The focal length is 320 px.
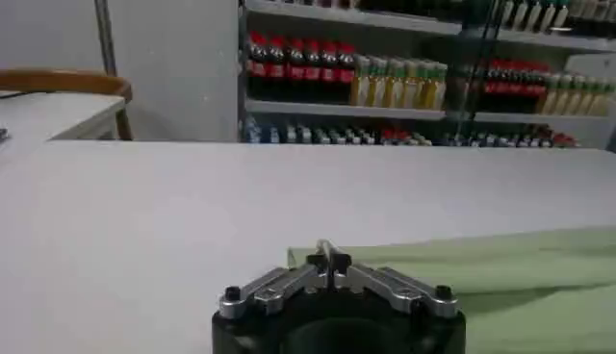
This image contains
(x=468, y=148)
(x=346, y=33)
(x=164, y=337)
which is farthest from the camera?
(x=346, y=33)

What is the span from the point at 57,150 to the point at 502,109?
67.51 inches

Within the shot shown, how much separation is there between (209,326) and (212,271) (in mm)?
56

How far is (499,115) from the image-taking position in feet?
4.914

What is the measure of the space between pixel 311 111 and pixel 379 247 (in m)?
1.033

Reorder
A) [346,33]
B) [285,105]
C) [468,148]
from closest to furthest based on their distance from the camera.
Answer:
1. [468,148]
2. [285,105]
3. [346,33]

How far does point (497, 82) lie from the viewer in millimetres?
1465

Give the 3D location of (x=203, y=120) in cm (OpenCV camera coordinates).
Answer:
(-59.8, -34.3, 180.1)

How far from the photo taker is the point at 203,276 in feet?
0.843

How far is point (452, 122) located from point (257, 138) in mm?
866

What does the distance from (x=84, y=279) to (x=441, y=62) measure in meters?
1.587

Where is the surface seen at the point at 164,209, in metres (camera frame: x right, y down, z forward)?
(-0.158, 0.031, 0.345)

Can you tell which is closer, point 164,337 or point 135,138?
point 164,337

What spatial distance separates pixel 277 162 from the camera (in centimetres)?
50.3

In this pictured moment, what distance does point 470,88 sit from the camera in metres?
1.322

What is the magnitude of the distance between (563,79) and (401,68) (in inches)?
34.73

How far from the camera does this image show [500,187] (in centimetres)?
49.0

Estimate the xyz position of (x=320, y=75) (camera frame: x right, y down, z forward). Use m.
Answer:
(0.048, -0.423, 1.273)

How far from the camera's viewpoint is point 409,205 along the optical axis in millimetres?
407

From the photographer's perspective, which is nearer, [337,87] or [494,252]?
[494,252]

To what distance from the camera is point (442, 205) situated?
1.353 feet

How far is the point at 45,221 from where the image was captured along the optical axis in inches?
11.98

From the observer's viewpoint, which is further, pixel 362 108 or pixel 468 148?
pixel 362 108
